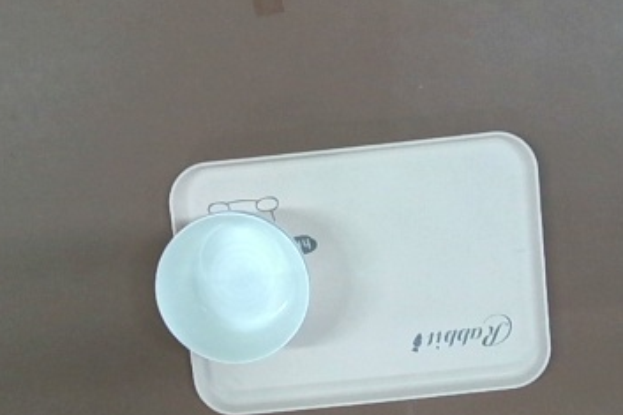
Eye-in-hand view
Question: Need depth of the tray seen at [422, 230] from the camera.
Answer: 57.5 centimetres

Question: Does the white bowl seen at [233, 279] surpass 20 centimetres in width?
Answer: no

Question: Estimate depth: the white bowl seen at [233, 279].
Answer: 56.8 centimetres

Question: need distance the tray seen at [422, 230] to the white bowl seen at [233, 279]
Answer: 16.3 centimetres

